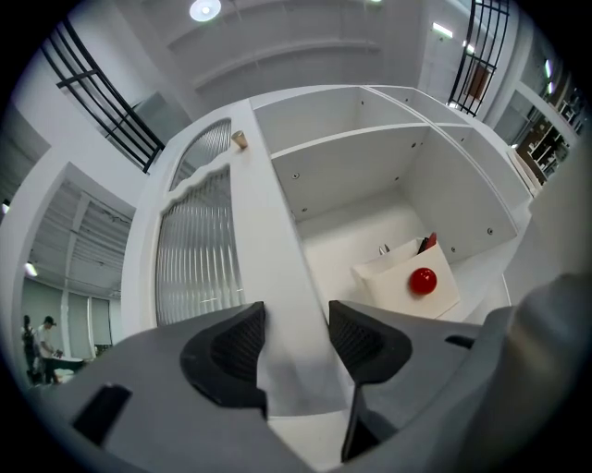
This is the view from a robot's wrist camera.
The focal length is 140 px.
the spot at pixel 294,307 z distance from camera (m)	0.10
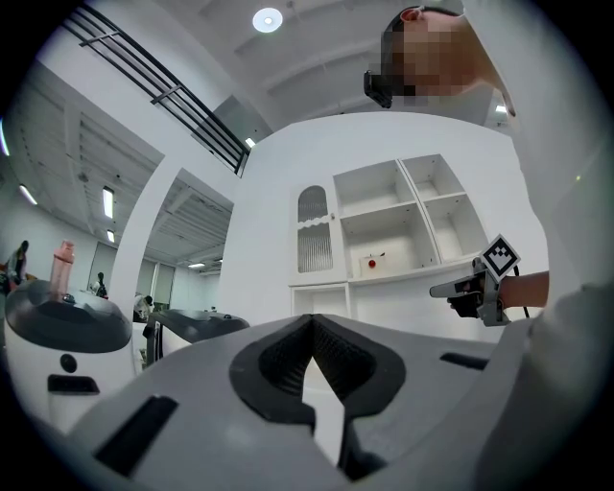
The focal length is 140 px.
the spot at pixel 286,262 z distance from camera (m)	1.08
